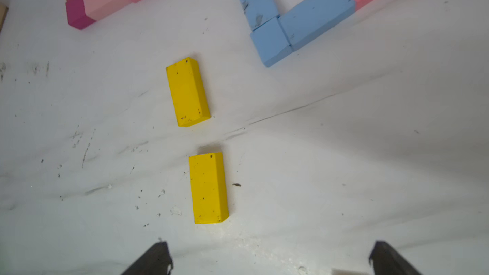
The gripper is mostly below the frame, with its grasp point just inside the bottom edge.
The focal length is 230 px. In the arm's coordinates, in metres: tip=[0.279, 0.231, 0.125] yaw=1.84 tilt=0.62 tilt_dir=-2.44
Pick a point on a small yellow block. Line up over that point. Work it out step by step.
Small yellow block: pixel (207, 181)
Going straight down, the gripper lands at: (306, 201)
Gap right in the image ~ -0.092 m
Gap up in the image ~ 0.014 m
Image right, in the arm's axes = (cos(yaw), sin(yaw)) = (cos(1.84), sin(1.84)) = (-0.266, 0.964)
Image up, in the arm's axes = (-sin(yaw), cos(yaw)) = (-0.964, -0.266)
Move = gap right * image right + gap up * image up = -0.092 * (-0.266, 0.964) + 0.014 * (-0.964, -0.266) = (0.011, -0.092) m
New position = tip + move = (0.279, 0.231) + (0.011, -0.092) = (0.290, 0.139) m
Distance to move = sqrt(0.011**2 + (-0.092)**2) = 0.093 m
Lined up before moving (within 0.02 m)? 0.093 >= 0.02, so no
